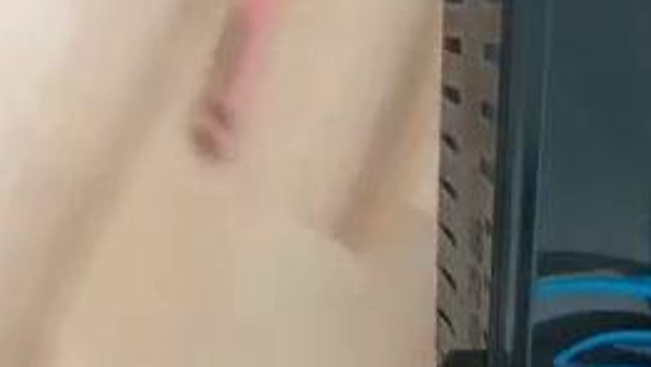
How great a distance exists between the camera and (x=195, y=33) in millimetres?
270

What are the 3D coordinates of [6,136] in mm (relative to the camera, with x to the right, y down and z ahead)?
(-88, -13, 240)

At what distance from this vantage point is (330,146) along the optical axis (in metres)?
0.286

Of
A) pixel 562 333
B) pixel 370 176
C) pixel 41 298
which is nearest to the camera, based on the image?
pixel 562 333

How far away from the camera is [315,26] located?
0.291 meters

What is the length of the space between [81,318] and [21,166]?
4.6 cm

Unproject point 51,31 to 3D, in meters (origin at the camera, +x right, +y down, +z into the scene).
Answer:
(-0.078, -0.043, 0.250)

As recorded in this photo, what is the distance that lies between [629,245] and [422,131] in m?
0.137

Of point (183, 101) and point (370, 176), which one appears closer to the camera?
point (183, 101)

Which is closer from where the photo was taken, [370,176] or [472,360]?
[472,360]

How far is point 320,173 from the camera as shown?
0.283 m

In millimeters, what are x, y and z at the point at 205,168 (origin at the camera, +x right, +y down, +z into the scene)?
(-37, -4, 265)

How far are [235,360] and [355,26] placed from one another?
0.413 feet

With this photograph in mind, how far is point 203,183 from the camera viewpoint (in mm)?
264

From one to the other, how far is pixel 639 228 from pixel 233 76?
0.482 ft

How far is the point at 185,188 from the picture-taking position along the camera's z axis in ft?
0.856

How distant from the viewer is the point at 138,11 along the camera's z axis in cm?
26.3

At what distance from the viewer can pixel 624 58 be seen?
0.172 meters

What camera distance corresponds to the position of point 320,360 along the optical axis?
27.3 centimetres

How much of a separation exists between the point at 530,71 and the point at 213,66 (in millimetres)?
192

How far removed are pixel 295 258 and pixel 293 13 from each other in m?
0.084

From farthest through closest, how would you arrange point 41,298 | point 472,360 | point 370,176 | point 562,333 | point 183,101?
point 370,176 > point 183,101 > point 41,298 > point 562,333 > point 472,360
